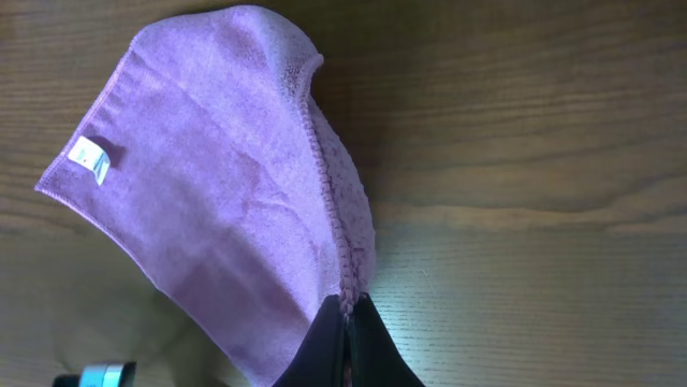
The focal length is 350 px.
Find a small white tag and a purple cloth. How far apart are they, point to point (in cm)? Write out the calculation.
Small white tag: pixel (87, 155), depth ≈ 28.9 cm
Purple cloth: pixel (228, 202), depth ≈ 26.9 cm
Difference across the image ≈ 13.1 cm
Depth difference = 28.9 - 26.9 = 2.0 cm
Straight-line distance = √(difference across the image² + depth difference²) = √(13.1² + 2.0²) = 13.3 cm
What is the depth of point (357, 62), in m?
0.239
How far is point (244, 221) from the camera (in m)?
0.268
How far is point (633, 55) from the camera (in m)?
0.207
